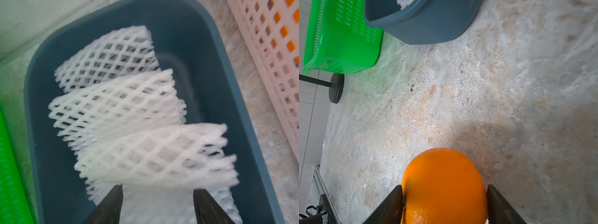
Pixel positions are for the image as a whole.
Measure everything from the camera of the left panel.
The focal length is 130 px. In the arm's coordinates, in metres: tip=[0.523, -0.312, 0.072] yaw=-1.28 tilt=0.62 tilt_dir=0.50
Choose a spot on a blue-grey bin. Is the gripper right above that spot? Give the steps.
Blue-grey bin: pixel (197, 48)
Going straight down, the gripper lands at: (166, 169)
Gap right in the image ≈ 0.033 m
Gap up in the image ≈ 0.108 m
Image right, in the arm's axes = (cos(yaw), sin(yaw)) = (cos(-1.28), sin(-1.28)) = (0.287, -0.958)
Image up, in the arm's axes = (-sin(yaw), cos(yaw)) = (0.958, 0.287)
Move = gap right × image right + gap up × image up = 0.033 × (0.287, -0.958) + 0.108 × (0.958, 0.287) = (0.113, -0.001) m
Target = tip + move = (0.523, -0.312) + (0.113, -0.001) = (0.636, -0.313) m
Length of the move = √(0.113² + (-0.001)²) = 0.113 m
Lined up (within 0.02 m)? 0.113 ≥ 0.02, so no
